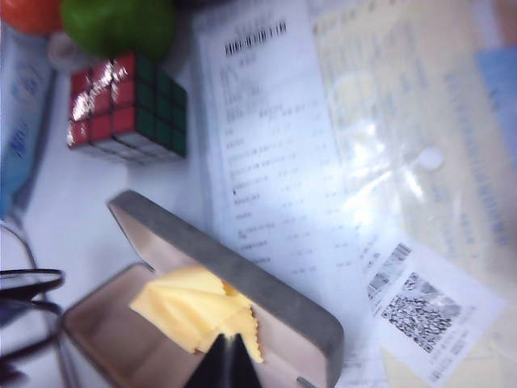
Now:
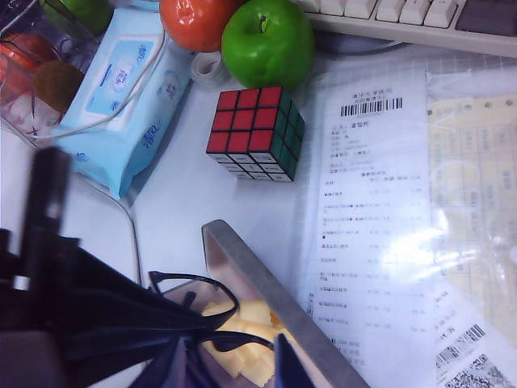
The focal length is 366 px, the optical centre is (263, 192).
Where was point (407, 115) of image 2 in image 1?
[293, 39]
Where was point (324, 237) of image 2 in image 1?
[234, 192]
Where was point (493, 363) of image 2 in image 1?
[425, 279]
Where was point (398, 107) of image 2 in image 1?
[283, 32]
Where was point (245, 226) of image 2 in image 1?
hidden
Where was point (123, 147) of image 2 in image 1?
out of view
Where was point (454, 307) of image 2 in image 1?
[375, 231]
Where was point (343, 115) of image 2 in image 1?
[229, 54]
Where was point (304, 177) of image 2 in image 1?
[203, 133]
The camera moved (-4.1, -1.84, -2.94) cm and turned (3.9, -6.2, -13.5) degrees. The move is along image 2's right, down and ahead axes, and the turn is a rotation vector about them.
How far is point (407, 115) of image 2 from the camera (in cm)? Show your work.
Match in image 1: (293, 39)
Lens distortion: small
Corrected for the turn = (293, 39) rotated by (-3.9, 6.2, 13.5) degrees = (364, 80)
Shift in x = 364 - 407 = -43 px
Pixels from centre = 364 - 263 = 101 px
Depth = (focal length * move right - pixels from centre * move ahead) / shift = (366 * (-4.1) - 101 * (-2.94)) / (-43) = (-1500.6 - (-296.94)) / (-43) = -1203.66 / (-43) = 28.0 cm
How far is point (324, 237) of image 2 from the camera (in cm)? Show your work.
Match in image 1: (234, 192)
Lens distortion: small
Corrected for the turn = (234, 192) rotated by (-3.9, 6.2, 13.5) degrees = (271, 215)
Shift in x = 271 - 324 = -53 px
Pixels from centre = 271 - 263 = 8 px
Depth = (focal length * move right - pixels from centre * move ahead) / shift = (366 * (-4.1) - 8 * (-2.94)) / (-53) = (-1500.6 - (-23.52)) / (-53) = -1477.08 / (-53) = 27.9 cm
